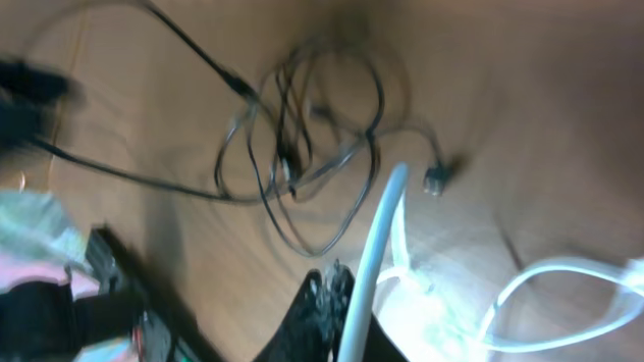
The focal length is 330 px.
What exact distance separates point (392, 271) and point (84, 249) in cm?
56.3

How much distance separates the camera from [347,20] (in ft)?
0.970

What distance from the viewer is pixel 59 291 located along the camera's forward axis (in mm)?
358

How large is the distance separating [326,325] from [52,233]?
1.016m

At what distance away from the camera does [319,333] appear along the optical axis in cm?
6.4

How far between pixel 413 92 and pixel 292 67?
13.3 centimetres

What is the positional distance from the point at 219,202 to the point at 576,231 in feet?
1.074

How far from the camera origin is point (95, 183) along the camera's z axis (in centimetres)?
60.0

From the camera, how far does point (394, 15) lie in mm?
268

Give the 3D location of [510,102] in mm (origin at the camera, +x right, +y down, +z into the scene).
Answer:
(122, -51, 215)

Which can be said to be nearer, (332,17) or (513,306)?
(513,306)

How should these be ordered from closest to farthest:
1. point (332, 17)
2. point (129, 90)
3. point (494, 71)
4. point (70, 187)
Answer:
1. point (494, 71)
2. point (332, 17)
3. point (129, 90)
4. point (70, 187)

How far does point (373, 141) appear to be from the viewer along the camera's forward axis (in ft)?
0.889

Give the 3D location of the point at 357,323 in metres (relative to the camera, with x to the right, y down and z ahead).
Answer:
(0.007, 0.028, 0.066)

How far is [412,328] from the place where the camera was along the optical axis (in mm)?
241

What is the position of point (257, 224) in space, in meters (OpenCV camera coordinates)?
(-0.067, 0.045, 0.343)

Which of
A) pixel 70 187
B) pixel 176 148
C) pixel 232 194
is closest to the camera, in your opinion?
pixel 232 194

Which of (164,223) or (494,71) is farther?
(164,223)

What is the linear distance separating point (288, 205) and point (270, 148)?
0.064 metres

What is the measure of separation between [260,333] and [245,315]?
2.7 cm

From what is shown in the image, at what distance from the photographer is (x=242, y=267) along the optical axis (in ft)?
1.156

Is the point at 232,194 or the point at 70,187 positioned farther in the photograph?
the point at 70,187

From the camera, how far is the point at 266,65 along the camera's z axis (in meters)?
0.354
